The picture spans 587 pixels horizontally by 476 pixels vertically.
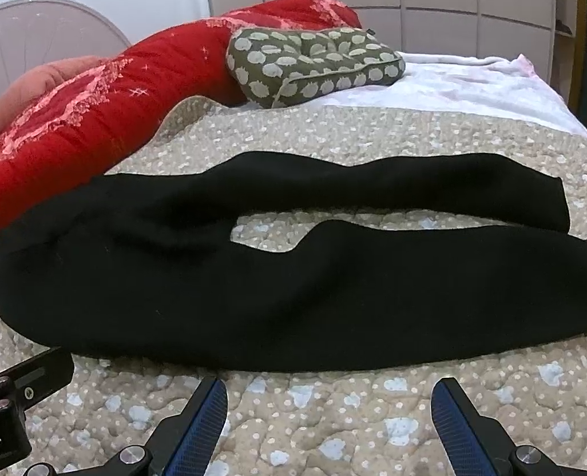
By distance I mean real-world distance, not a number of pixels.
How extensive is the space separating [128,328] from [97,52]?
1723 millimetres

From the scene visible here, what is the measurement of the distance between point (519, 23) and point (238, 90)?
168.6 centimetres

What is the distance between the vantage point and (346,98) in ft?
2.159

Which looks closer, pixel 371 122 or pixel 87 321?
pixel 87 321

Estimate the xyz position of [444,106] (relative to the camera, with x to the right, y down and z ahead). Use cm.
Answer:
(27.8, -26.3, 60.1)

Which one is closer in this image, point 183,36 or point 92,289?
point 92,289

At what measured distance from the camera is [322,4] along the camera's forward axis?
1.087 meters

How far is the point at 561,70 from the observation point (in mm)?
1756

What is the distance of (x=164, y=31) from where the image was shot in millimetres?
687

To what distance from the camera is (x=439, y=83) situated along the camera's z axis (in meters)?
0.742

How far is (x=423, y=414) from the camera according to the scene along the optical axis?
15.4cm

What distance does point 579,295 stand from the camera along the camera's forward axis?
0.170 metres

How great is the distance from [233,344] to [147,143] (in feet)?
1.671

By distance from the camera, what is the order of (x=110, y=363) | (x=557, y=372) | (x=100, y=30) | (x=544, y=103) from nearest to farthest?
(x=557, y=372)
(x=110, y=363)
(x=544, y=103)
(x=100, y=30)

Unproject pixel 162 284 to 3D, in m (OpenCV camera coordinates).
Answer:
(-0.097, 0.032, 0.246)

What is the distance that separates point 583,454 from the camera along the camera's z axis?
0.350ft

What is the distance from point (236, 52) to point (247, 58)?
0.037m

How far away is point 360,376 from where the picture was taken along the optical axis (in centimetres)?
18.0

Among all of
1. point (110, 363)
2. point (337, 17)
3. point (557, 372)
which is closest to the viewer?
point (557, 372)

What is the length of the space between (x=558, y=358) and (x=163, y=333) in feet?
0.799

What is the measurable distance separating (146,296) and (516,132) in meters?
0.515

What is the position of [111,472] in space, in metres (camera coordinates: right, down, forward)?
(-0.044, 0.052, 0.061)

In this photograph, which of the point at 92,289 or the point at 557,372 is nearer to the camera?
the point at 557,372
